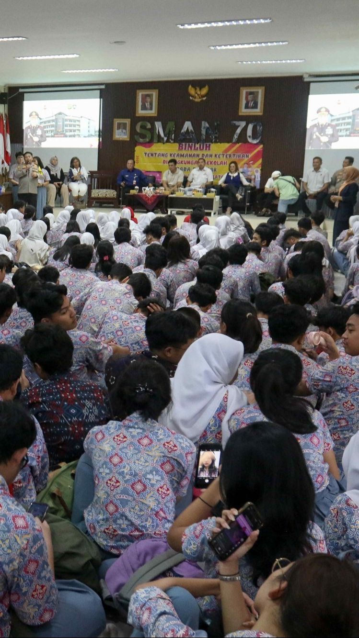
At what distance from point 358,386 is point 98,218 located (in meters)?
6.16

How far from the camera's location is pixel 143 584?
55.6 inches

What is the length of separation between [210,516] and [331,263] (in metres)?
6.38

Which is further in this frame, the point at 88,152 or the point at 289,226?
the point at 88,152

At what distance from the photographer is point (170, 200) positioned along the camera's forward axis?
13.0m

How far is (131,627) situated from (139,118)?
1480cm

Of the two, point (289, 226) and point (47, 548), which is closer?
point (47, 548)

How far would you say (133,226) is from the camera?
8258 millimetres

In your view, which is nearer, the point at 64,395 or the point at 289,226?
the point at 64,395

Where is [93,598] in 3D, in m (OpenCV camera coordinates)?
(-0.22, 0.73, 1.62)

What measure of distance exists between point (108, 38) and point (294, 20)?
2.97 metres

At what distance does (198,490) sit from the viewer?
2.07 metres

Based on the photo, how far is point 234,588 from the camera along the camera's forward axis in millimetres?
1230

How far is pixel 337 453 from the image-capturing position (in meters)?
2.77

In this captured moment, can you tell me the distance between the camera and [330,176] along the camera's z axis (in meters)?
12.7

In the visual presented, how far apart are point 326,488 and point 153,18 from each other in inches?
293

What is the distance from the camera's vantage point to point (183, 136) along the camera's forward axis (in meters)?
14.5

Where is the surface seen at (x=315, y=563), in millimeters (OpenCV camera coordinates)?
(225, 406, 1028)

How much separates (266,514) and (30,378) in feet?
5.11

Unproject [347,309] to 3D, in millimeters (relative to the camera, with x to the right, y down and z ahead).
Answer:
(953, -52, 3521)

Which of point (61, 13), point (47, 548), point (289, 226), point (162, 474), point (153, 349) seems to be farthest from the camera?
point (289, 226)

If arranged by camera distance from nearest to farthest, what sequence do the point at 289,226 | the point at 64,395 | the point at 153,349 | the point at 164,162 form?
the point at 64,395 → the point at 153,349 → the point at 289,226 → the point at 164,162

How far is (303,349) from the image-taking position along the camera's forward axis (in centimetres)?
338
